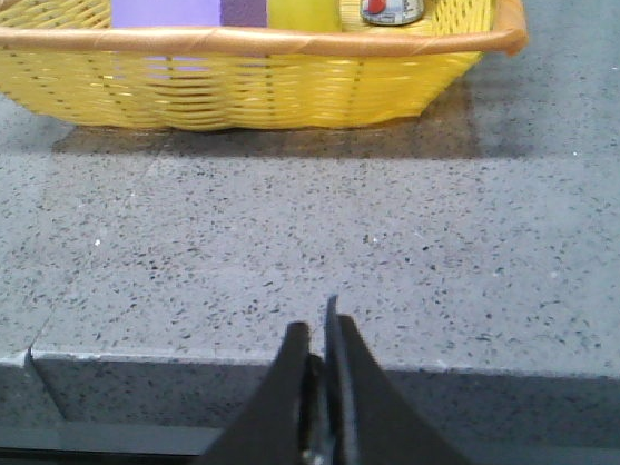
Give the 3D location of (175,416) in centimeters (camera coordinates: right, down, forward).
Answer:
(-4.7, 6.5, 19.7)

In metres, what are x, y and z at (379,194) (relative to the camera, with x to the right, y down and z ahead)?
(0.031, -0.017, 0.246)

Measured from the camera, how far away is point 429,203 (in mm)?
238

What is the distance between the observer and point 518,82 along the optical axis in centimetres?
32.8

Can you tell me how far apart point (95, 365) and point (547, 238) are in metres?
0.171

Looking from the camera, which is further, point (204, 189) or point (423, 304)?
point (204, 189)

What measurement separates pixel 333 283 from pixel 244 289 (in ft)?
0.108

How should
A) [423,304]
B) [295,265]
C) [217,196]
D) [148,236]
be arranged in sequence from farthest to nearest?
[217,196], [148,236], [295,265], [423,304]

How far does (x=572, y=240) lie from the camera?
0.212 metres

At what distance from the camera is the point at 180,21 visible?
0.811 ft

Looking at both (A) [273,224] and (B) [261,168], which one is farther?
(B) [261,168]

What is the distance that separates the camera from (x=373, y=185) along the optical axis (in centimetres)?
25.2

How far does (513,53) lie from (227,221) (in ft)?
0.476

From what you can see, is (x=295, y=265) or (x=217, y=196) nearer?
(x=295, y=265)

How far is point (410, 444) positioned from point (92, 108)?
10.54 inches

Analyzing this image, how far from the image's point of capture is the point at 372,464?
2.63 inches

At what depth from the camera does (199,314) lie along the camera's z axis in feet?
0.642

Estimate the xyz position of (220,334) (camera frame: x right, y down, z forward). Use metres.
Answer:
(-0.030, 0.034, 0.188)

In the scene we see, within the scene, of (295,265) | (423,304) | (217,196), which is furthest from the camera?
(217,196)

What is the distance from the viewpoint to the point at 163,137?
0.304 meters

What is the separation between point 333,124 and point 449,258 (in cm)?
11.3

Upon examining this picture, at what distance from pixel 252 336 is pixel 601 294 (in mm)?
120

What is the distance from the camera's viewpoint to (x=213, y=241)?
0.747 ft
